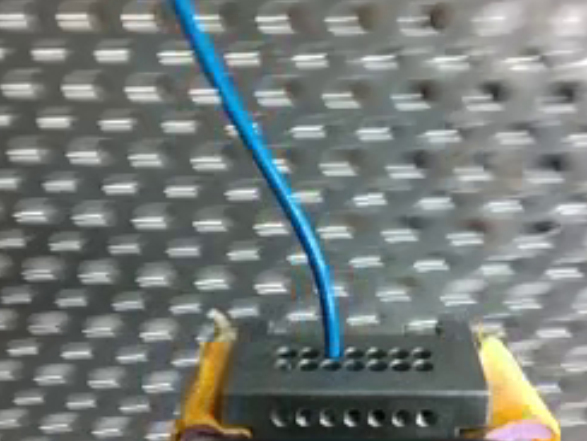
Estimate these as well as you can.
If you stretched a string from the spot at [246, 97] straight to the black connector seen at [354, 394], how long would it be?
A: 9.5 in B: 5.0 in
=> B
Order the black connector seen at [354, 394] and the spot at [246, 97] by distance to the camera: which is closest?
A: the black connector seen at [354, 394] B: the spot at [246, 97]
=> A
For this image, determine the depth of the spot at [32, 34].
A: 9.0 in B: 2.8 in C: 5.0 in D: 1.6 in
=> A
